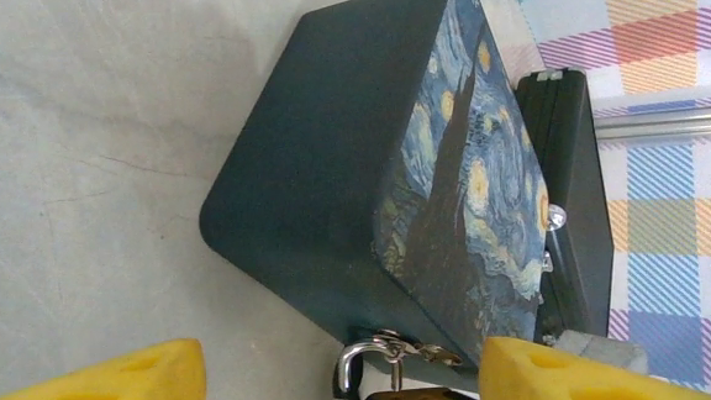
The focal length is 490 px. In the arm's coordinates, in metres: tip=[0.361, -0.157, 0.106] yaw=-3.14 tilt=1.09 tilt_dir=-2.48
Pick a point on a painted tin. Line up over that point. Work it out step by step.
Painted tin: at (357, 167)
Going straight down, the gripper lands at: (90, 323)
Gap right in the image ≈ 0.042 m
Gap up in the image ≈ 0.045 m
Image right, in the arm's axes = (cos(yaw), sin(yaw)) = (cos(-3.14), sin(-3.14)) = (-1.000, -0.002)
Image up, in the arm's axes = (-sin(yaw), cos(yaw)) = (0.002, -1.000)
Move = gap right × image right + gap up × image up = 0.042 × (-1.000, -0.002) + 0.045 × (0.002, -1.000) = (-0.042, -0.045) m
Target = tip + move = (0.361, -0.157) + (-0.042, -0.045) = (0.319, -0.202) m
Length of the move = √((-0.042)² + (-0.045)²) = 0.062 m
Lined up already (within 0.02 m)? 0.062 ≥ 0.02, so no
